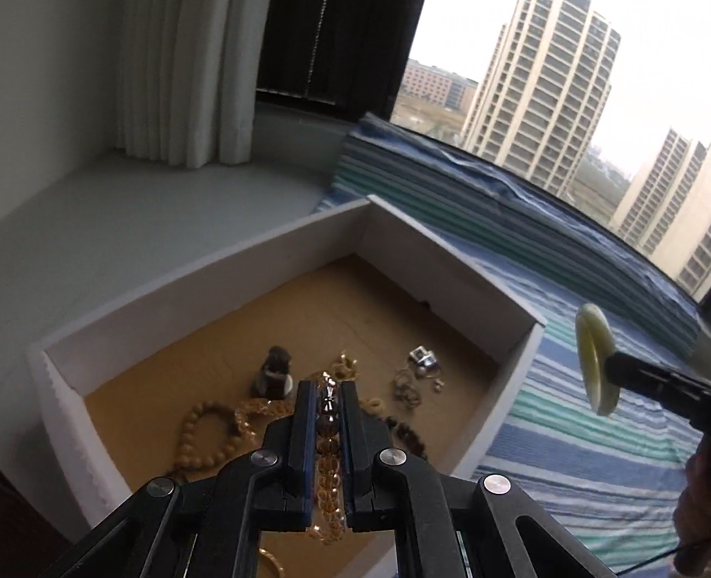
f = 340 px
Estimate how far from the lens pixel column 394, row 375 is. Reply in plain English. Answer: The range from the camera to pixel column 394, row 375 is 39.2 cm.
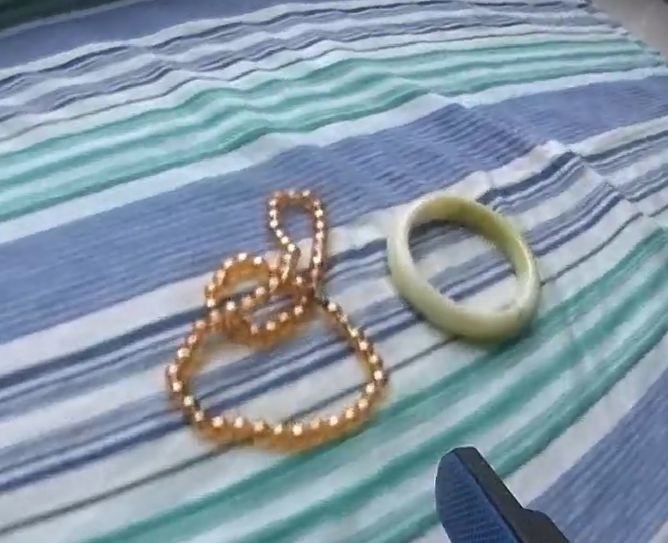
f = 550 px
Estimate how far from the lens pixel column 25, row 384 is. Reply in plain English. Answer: The range from the camera to pixel column 25, row 384 is 18.3 cm.
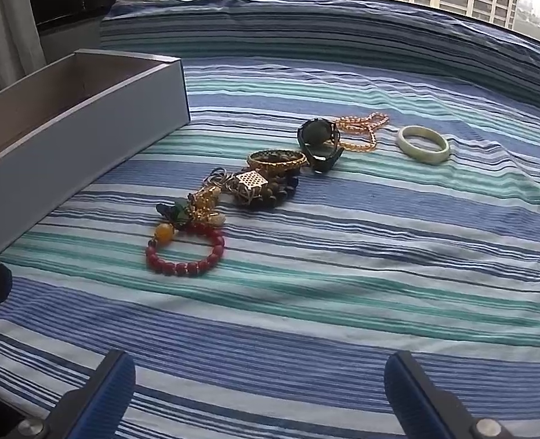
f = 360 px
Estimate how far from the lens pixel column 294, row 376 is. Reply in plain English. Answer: The range from the camera to pixel column 294, row 376 is 23.3 cm.
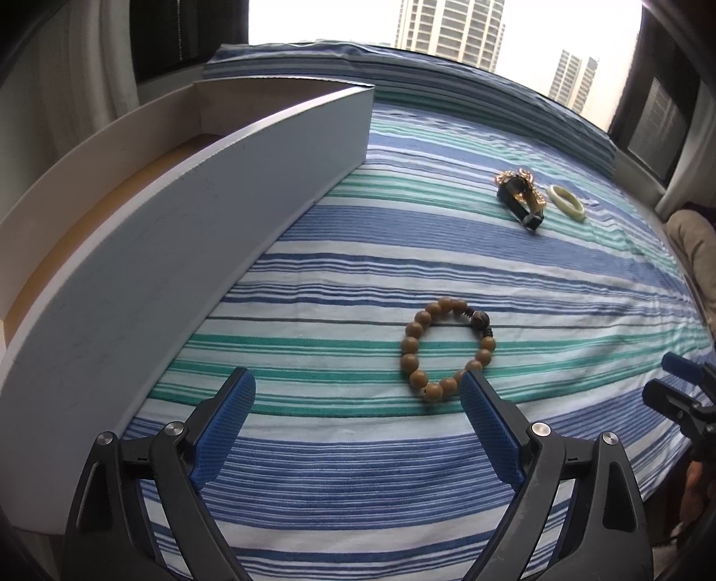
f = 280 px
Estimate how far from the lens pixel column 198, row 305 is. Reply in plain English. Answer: The range from the camera to pixel column 198, row 305 is 16.1 cm.
